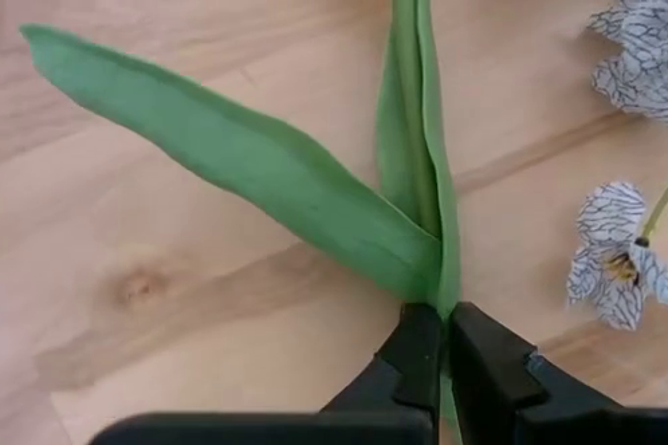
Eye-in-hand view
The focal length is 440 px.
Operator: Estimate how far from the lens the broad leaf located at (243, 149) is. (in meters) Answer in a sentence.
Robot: In camera coordinates, the broad leaf located at (243, 149) has a depth of 0.102 meters.
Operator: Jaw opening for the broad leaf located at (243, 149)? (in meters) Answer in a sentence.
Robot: Edge to edge, the broad leaf located at (243, 149) spans 0.019 meters.
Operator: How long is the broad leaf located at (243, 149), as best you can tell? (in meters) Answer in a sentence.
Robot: Along its longest axis, the broad leaf located at (243, 149) measures 0.109 meters.
